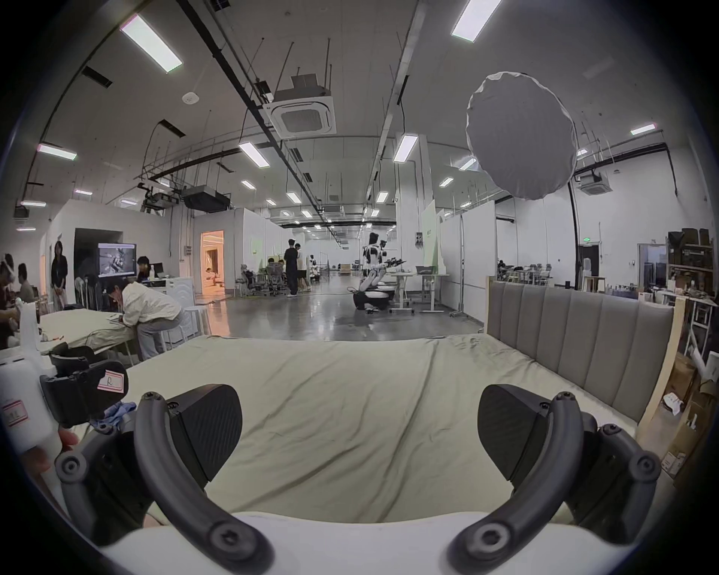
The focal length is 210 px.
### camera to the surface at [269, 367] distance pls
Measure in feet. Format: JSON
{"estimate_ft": 2.9}

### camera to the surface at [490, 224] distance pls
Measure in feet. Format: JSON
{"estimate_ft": 8.1}

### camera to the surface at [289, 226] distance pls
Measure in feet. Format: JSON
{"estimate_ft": 26.0}

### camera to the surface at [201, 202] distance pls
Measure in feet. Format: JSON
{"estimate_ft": 17.7}

